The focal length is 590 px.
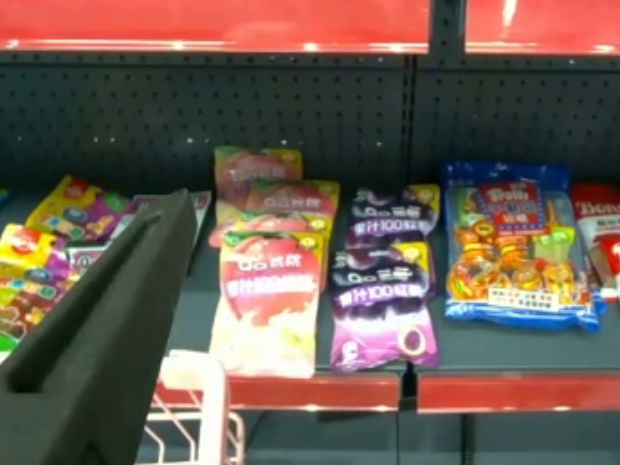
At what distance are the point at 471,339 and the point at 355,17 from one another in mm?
401

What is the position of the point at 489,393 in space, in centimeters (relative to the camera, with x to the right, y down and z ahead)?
(18.4, 16.6, 58.0)

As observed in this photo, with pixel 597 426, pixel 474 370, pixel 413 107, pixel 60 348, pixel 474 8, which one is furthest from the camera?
pixel 597 426

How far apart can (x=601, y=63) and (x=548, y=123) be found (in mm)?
91

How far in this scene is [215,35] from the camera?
0.314 meters

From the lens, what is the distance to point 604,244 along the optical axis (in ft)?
2.075

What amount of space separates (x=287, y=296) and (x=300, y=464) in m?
0.392

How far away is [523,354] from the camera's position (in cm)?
58.2

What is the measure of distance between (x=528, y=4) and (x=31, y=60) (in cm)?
58.5

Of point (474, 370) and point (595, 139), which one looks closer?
point (474, 370)

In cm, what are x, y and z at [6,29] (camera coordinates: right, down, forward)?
(-15.5, -10.5, 32.7)

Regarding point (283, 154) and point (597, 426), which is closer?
point (283, 154)

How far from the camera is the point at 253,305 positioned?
2.057 ft

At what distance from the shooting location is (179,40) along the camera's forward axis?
317 mm

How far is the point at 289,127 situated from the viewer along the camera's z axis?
72.3cm

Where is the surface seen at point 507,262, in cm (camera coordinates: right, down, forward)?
(21.8, 3.3, 62.5)

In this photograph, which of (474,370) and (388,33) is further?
(474,370)

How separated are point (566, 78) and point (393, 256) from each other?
11.23 inches

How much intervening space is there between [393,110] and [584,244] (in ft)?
0.899

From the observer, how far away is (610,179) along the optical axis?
739mm

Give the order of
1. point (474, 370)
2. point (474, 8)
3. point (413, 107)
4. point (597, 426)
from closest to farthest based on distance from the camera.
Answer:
point (474, 8) < point (474, 370) < point (413, 107) < point (597, 426)

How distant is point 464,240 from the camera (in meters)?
0.649

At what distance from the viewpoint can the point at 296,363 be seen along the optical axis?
597mm
